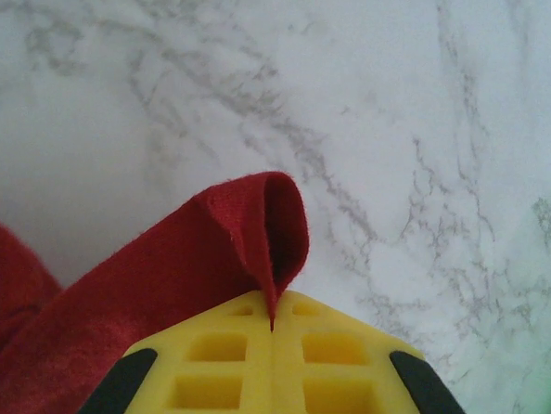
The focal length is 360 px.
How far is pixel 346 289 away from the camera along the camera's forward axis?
0.606ft

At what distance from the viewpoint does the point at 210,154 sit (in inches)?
5.05

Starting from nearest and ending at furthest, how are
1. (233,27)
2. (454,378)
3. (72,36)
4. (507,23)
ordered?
1. (72,36)
2. (233,27)
3. (507,23)
4. (454,378)

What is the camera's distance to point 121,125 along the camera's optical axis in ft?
0.363

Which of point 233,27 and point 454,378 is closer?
point 233,27

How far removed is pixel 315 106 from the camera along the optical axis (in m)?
0.146

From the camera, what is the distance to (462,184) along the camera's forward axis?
21.5cm

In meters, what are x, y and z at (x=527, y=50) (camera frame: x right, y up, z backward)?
(0.150, 0.093, -0.215)

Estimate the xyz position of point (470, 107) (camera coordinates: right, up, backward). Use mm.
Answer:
(108, 55, -200)

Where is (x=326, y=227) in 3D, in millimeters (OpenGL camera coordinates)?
(23, -9, -167)

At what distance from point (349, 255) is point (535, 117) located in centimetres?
17.0

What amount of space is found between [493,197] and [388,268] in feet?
0.320

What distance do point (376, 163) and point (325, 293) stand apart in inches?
2.64

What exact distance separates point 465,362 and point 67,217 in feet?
0.953

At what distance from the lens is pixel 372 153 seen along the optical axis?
170 mm

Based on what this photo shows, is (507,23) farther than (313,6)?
Yes

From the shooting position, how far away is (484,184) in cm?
22.8

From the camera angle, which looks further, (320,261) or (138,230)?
(320,261)

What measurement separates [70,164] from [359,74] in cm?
11.7

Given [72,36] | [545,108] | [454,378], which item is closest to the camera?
[72,36]

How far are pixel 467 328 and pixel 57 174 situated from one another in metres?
0.276

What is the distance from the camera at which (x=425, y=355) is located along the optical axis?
24.4cm

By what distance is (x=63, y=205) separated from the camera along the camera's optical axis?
0.354 feet
